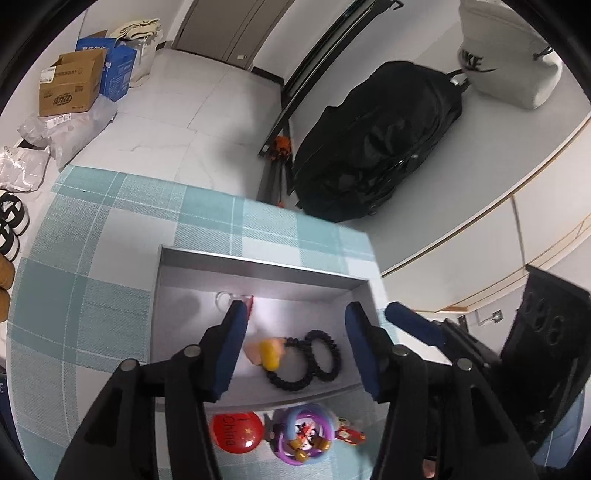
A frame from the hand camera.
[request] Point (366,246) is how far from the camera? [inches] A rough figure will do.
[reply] 14
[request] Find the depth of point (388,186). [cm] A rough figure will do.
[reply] 43
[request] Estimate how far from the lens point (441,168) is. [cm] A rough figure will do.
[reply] 38
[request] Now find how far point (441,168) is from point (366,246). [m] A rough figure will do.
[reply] 0.25
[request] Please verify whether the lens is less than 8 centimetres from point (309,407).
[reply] No.
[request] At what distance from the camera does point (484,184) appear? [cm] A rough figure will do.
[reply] 29
